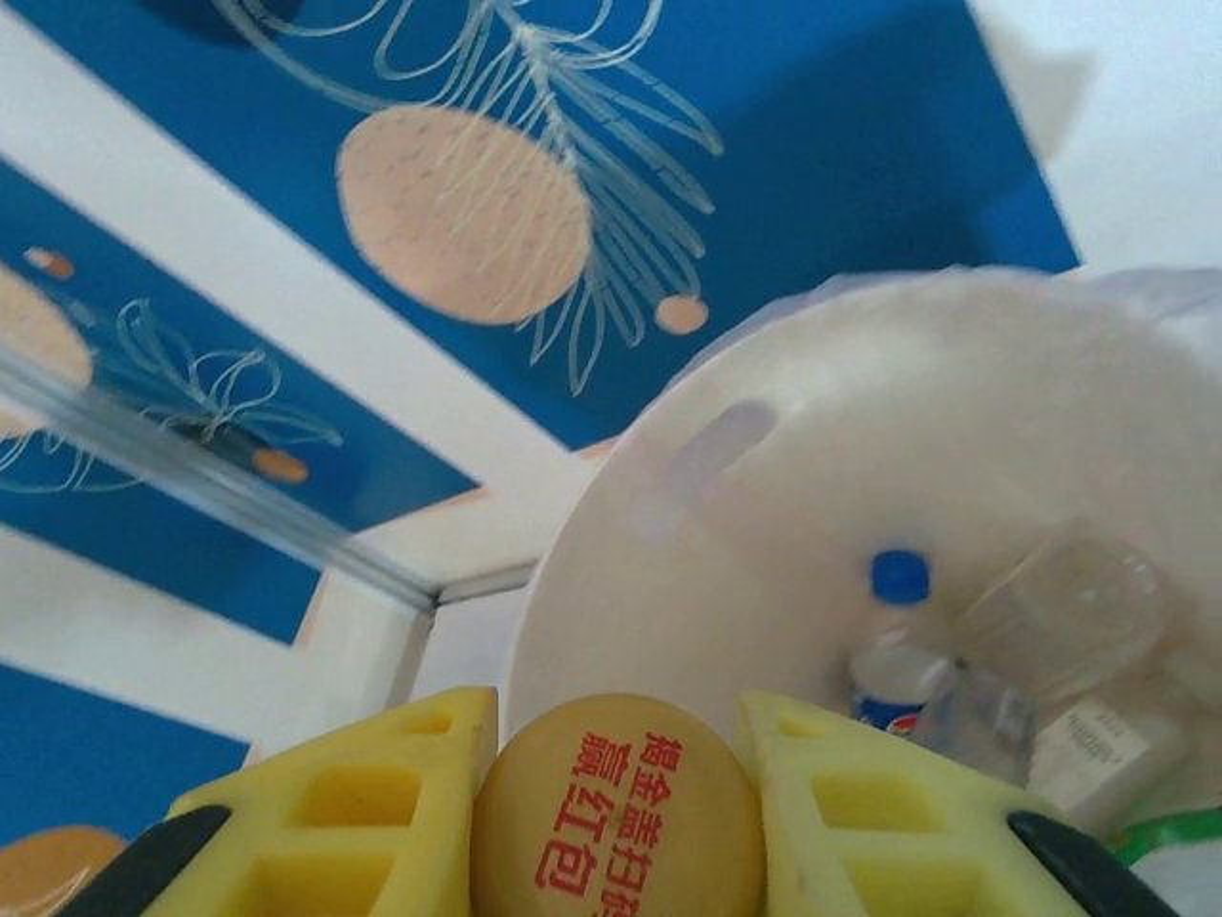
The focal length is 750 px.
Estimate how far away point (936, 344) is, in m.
0.29
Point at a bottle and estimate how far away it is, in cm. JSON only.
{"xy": [902, 663], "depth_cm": 40.2}
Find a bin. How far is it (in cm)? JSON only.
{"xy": [944, 415], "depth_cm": 32.4}
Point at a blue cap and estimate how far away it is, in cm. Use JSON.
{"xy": [898, 572], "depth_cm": 40.3}
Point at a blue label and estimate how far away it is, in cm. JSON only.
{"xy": [902, 715], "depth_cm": 39.9}
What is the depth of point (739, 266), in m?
0.48
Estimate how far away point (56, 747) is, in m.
0.67
